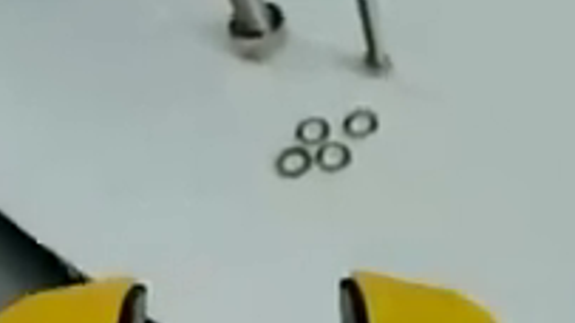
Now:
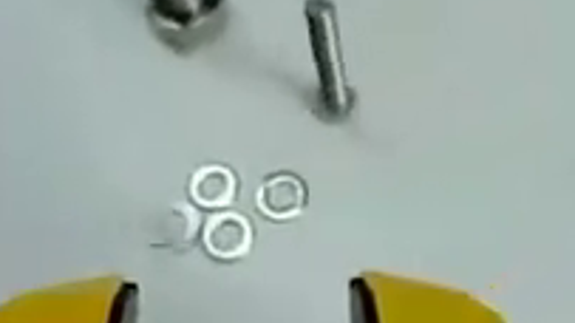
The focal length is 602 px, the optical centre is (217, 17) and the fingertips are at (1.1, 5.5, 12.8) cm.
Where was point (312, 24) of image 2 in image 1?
[362, 4]
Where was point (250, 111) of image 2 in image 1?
[316, 88]
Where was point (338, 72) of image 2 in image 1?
[380, 42]
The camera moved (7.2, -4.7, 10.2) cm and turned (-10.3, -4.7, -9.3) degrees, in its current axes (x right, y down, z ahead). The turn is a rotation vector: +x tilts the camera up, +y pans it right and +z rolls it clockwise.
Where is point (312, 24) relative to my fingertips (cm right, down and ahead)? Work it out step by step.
Same point in image 1: (362, 4)
Lens distortion: small
With the camera's turn undone = (362, 4) rotated by (10.3, 4.7, 9.3) degrees = (427, -78)
Shift in x = 427 - 312 = 115 px
Pixels from centre = 427 - 217 = 210 px
Depth = (focal length * move right - pixels from centre * move ahead) / shift = (602 * 7.2 - 210 * 10.2) / 115 = (4334.4 - 2142) / 115 = 2192.4 / 115 = 19.1 cm
Right of the camera = (x - centre x) * depth / focal length = (312 - 217) * 19.1 / 602 = 3.0 cm
Down from the camera = (y - centre y) * depth / focal length = (24 - 17) * 19.1 / 602 = 0.2 cm
From the fingertips = (right, down, depth) - fingertips = (3.0, 0.2, 19.1) - (1.1, 5.5, 12.8) = (1.9, -5.3, 6.3) cm
Between the fingers? no
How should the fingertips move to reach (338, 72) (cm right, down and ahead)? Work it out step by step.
Same point in image 1: (380, 42)
Lens distortion: small
With the camera's turn undone = (380, 42) rotated by (10.3, 4.7, 9.3) degrees = (438, -36)
Shift in y = -36 - 72 = -108 px
Pixels from centre = -36 - 17 = -53 px
Depth = (focal length * move down - pixels from centre * move ahead) / shift = (602 * (-4.7) - (-53) * 10.2) / (-108) = (-2829.4 - (-540.6)) / (-108) = -2288.8 / (-108) = 21.2 cm
Right of the camera ≈ 4.4 cm
Down from the camera ≈ 2.0 cm
From the fingertips = (right, down, depth) - fingertips = (4.4, 2.0, 21.2) - (1.1, 5.5, 12.8) = (3.3, -3.5, 8.4) cm
Between the fingers? no
